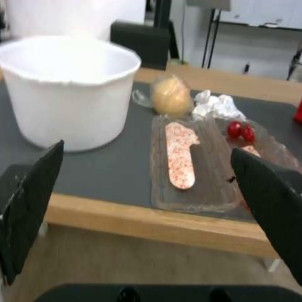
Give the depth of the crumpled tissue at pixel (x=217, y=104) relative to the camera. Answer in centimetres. 45.8 cm.
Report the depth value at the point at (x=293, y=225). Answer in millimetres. 84 mm.
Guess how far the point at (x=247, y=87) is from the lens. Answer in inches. 27.4 in.
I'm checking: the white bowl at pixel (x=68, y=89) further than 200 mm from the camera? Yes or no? Yes.
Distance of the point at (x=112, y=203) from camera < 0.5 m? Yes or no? Yes.
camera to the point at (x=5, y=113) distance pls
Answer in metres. 0.337 m.
